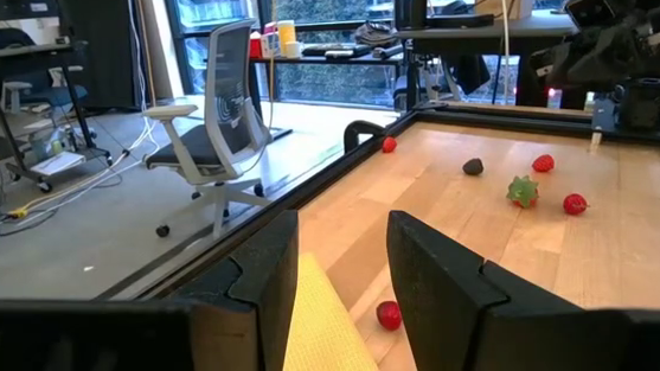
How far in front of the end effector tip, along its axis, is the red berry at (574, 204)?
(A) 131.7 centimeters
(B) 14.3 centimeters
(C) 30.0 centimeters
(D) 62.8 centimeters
(C) 30.0 centimeters
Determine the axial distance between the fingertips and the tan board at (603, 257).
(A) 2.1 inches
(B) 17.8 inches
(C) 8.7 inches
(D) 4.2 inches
(C) 8.7 inches
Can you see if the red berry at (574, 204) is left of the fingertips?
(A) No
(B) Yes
(A) No
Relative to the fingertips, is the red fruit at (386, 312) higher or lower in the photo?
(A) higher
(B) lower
(B) lower
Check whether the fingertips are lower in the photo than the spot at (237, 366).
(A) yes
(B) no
(B) no
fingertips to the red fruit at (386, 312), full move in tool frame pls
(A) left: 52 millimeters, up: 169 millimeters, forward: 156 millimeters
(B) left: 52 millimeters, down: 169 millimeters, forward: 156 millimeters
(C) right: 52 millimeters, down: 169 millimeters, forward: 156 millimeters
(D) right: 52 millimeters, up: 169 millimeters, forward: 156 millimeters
(C) right: 52 millimeters, down: 169 millimeters, forward: 156 millimeters
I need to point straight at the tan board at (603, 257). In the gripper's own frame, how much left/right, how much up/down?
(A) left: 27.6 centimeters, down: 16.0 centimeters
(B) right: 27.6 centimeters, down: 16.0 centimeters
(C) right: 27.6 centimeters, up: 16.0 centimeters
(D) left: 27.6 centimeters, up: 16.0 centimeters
(B) right: 27.6 centimeters, down: 16.0 centimeters
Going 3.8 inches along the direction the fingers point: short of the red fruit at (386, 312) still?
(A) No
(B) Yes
(B) Yes
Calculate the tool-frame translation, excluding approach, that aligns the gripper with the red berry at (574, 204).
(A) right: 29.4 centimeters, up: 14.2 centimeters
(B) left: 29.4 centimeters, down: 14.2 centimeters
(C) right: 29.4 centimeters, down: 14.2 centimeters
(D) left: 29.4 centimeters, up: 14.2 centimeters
(C) right: 29.4 centimeters, down: 14.2 centimeters
